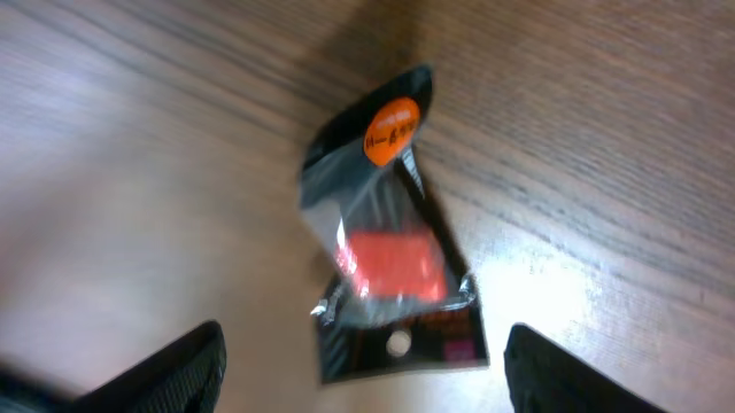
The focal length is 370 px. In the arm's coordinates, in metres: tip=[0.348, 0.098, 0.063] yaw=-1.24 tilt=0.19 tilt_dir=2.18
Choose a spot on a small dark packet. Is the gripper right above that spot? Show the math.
Small dark packet: at (394, 234)
Going straight down, the gripper lands at: (390, 234)
Offset right in the image ≈ 0.002 m
Offset up in the image ≈ -0.001 m
Image right, in the arm's axes = (cos(yaw), sin(yaw)) = (cos(-1.24), sin(-1.24)) = (0.325, -0.946)
Image up, in the arm's axes = (-sin(yaw), cos(yaw)) = (0.946, 0.325)
Move = offset right × image right + offset up × image up = 0.002 × (0.325, -0.946) + (-0.001) × (0.946, 0.325) = (0.000, -0.002) m
New position = tip + move = (0.348, 0.098) + (0.000, -0.002) = (0.348, 0.096) m
Distance to move = √(0.000² + (-0.002)²) = 0.002 m
Lined up (within 0.02 m)? 0.002 < 0.02, so yes
